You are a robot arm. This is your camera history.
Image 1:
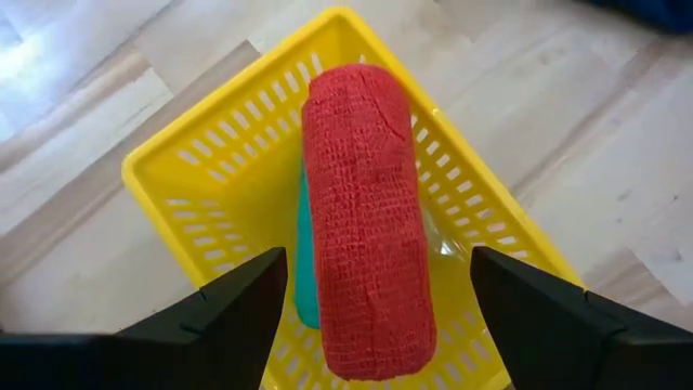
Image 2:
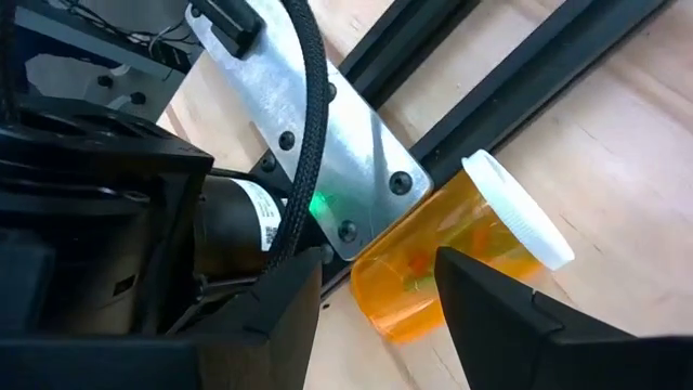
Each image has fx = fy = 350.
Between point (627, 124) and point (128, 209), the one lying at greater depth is point (627, 124).
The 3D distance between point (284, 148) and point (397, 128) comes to 5.6 cm.
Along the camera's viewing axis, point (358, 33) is 18.2 cm out.
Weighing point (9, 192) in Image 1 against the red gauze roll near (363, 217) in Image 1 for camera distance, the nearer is the red gauze roll near (363, 217) in Image 1.
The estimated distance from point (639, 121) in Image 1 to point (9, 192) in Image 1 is 35.3 cm.
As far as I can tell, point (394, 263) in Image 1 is 10.9 cm from the camera.
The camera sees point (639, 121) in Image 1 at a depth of 18.8 cm.
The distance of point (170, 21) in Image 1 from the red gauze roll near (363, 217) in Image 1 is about 18.4 cm.
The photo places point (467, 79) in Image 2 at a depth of 15.3 cm.
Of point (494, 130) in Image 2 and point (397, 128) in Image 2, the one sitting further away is point (397, 128) in Image 2.
